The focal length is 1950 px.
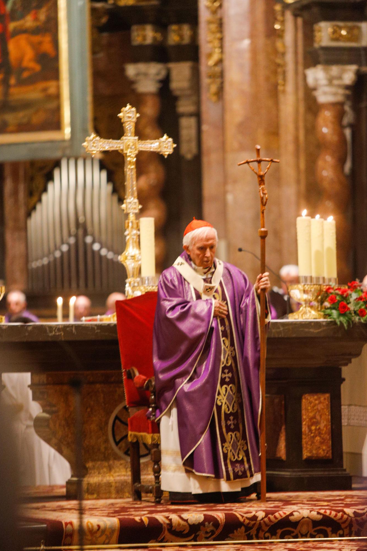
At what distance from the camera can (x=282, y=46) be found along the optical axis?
19.5m

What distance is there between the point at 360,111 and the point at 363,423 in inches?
312

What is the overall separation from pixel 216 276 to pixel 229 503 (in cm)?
135

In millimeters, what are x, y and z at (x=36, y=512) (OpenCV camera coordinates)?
(-770, 1237, 10226)

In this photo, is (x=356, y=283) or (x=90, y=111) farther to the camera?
(x=90, y=111)

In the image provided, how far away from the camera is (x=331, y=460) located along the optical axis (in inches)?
476

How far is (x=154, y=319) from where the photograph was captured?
11492 millimetres

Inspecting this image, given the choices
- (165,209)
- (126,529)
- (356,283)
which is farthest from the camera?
(165,209)

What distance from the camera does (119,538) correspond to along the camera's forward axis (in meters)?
9.73

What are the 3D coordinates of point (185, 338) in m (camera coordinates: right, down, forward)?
(0.01, 0.35, 10.73)

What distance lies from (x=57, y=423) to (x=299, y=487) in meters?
1.59

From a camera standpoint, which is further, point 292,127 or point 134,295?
point 292,127

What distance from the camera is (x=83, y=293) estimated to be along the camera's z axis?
22.3m

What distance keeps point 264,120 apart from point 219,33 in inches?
43.9

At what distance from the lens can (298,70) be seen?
64.5ft

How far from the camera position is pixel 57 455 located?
14242 millimetres

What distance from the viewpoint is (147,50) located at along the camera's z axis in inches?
848

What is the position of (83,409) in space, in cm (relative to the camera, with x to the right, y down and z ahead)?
(-64, 85, 1245)

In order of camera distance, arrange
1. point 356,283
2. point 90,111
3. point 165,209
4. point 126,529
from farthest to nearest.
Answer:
point 165,209 > point 90,111 > point 356,283 > point 126,529

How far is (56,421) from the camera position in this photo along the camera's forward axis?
12.3 m

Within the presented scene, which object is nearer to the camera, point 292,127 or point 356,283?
point 356,283

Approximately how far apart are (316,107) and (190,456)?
9741 millimetres

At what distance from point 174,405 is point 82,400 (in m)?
1.83
